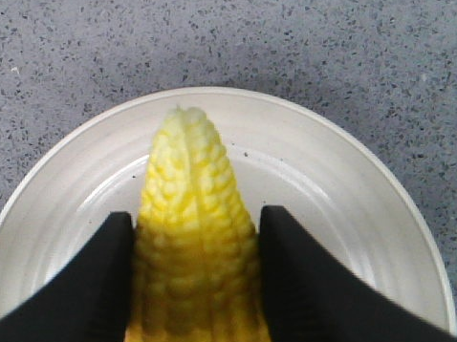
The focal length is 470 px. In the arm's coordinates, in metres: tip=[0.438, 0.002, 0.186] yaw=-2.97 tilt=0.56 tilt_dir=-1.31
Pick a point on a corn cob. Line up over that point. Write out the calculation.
Corn cob: at (197, 318)
Going straight down, the gripper lands at: (197, 241)
Gap right in the image: about 0.001 m
Gap up in the image: about -0.014 m
Image right, in the arm's axes = (cos(yaw), sin(yaw)) = (cos(-2.97), sin(-2.97)) = (-0.985, -0.171)
Image up, in the arm's axes = (-sin(yaw), cos(yaw)) = (0.171, -0.985)
Move = gap right * image right + gap up * image up = 0.001 * (-0.985, -0.171) + (-0.014) * (0.171, -0.985) = (-0.003, 0.014) m
New position = tip + move = (0.438, 0.002) + (-0.003, 0.014) = (0.435, 0.016) m
Length of the move = sqrt((-0.003)^2 + 0.014^2) = 0.014 m
Lined up already (within 0.02 m)? 0.014 < 0.02, so yes
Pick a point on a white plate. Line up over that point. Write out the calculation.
White plate: at (294, 160)
Going straight down, the gripper lands at: (197, 241)
Gap right in the image: about 0.042 m
Gap up in the image: about 0.030 m
Image right, in the arm's axes = (cos(yaw), sin(yaw)) = (cos(-2.97), sin(-2.97)) = (-0.985, -0.171)
Image up, in the arm's axes = (-sin(yaw), cos(yaw)) = (0.171, -0.985)
Move = gap right * image right + gap up * image up = 0.042 * (-0.985, -0.171) + 0.030 * (0.171, -0.985) = (-0.036, -0.037) m
New position = tip + move = (0.438, 0.002) + (-0.036, -0.037) = (0.402, -0.035) m
Length of the move = sqrt((-0.036)^2 + (-0.037)^2) = 0.052 m
Lined up already (within 0.02 m)? 0.052 >= 0.02, so no
